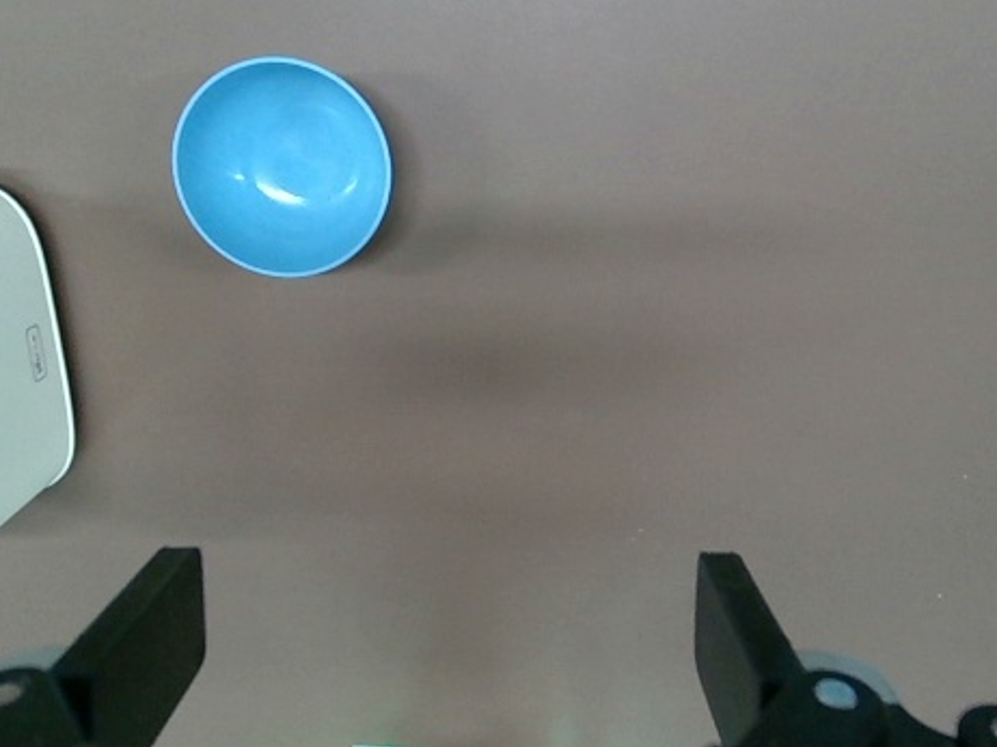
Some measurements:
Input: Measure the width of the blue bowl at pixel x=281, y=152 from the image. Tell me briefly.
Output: It measures about 0.133 m.
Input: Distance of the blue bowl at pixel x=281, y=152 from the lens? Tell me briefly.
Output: It's about 0.555 m away.
